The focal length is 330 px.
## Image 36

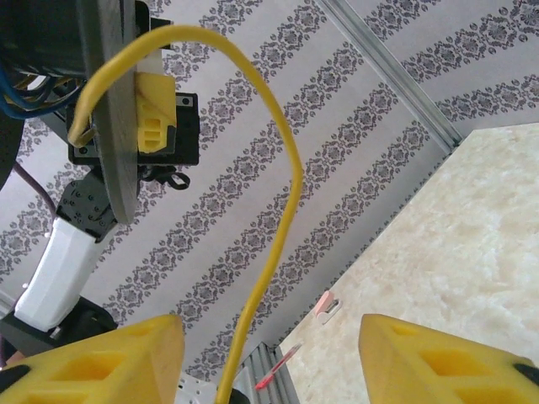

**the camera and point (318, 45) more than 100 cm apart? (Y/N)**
N

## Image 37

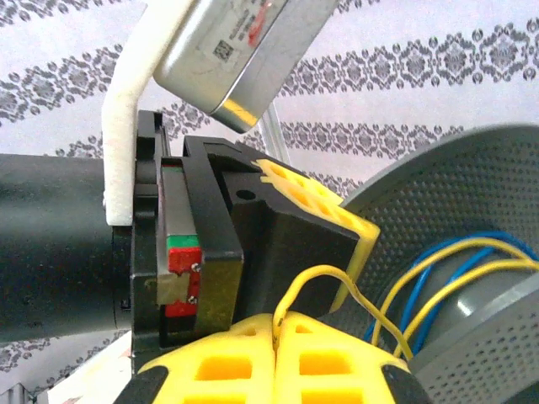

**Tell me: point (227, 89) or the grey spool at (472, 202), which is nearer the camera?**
point (227, 89)

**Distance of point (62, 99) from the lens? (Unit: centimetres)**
58.6 cm

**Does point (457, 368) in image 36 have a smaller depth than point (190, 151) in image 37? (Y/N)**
Y

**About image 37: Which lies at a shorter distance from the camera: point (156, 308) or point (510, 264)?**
point (156, 308)

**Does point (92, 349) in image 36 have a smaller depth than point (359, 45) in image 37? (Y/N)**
Y

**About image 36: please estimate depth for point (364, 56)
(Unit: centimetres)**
81.3 cm

